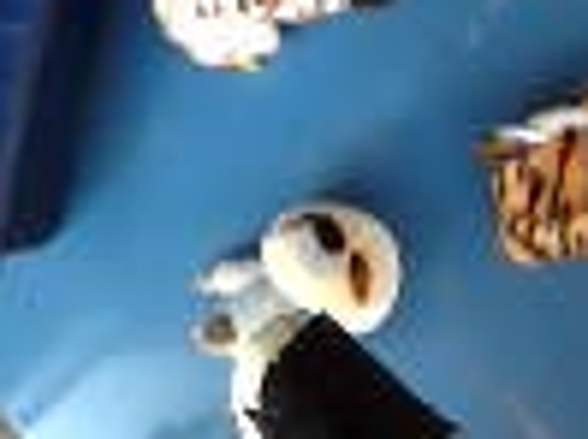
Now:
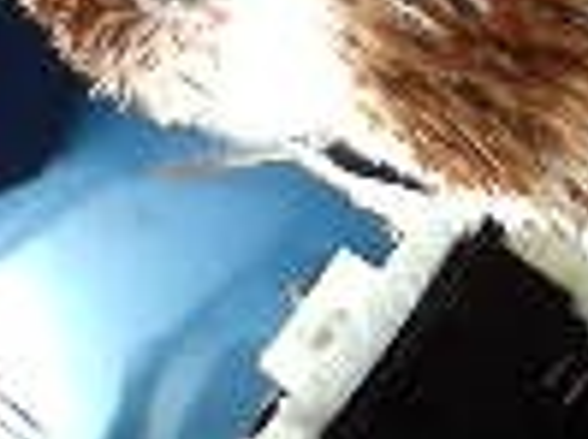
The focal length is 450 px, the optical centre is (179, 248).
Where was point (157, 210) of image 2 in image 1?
[128, 254]
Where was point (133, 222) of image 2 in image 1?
[114, 267]
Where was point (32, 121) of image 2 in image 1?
[44, 208]
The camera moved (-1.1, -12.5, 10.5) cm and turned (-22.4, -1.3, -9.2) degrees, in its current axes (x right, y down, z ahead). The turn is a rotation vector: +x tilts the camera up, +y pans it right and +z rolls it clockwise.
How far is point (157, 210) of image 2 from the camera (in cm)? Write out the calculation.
Same point in image 1: (128, 254)
Lens distortion: small
Without the rotation = (128, 254) rotated by (22.4, 1.3, 9.2) degrees = (149, 62)
Parallax in y = 62 - 210 = -148 px
Pixels from centre = 62 - 248 = -186 px
Depth = (focal length · move down - pixels from centre · move ahead) / parallax = (450 · (-12.5) - (-186) · 10.5) / (-148) = (-5625 - (-1953)) / (-148) = -3672 / (-148) = 24.8 cm
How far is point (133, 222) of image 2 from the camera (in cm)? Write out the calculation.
Same point in image 1: (114, 267)
Lens distortion: small
Without the rotation = (114, 267) rotated by (22.4, 1.3, 9.2) degrees = (133, 74)
Parallax in y = 74 - 222 = -148 px
Pixels from centre = 74 - 248 = -174 px
Depth = (focal length · move down - pixels from centre · move ahead) / parallax = (450 · (-12.5) - (-174) · 10.5) / (-148) = (-5625 - (-1827)) / (-148) = -3798 / (-148) = 25.7 cm
